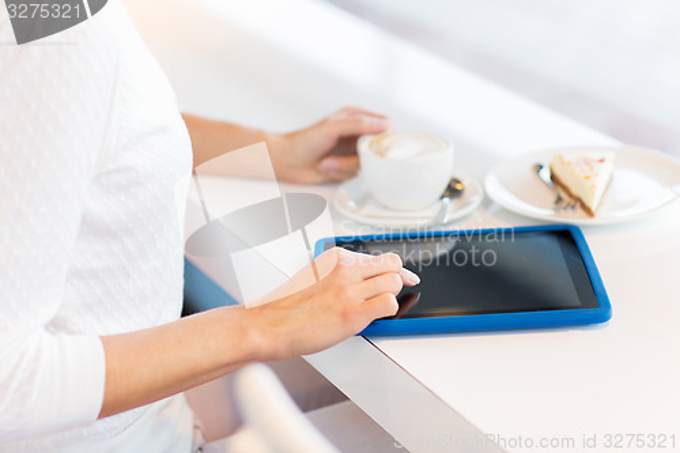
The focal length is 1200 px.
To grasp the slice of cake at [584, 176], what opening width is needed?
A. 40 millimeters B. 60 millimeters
B
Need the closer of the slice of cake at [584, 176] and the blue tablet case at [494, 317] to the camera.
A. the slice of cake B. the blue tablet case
B
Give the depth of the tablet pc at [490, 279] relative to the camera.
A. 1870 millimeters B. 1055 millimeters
B
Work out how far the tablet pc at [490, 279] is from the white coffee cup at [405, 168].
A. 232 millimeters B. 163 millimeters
B
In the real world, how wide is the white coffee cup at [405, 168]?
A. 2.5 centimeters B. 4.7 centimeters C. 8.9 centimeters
C
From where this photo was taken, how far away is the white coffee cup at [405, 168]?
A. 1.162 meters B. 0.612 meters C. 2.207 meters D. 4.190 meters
A
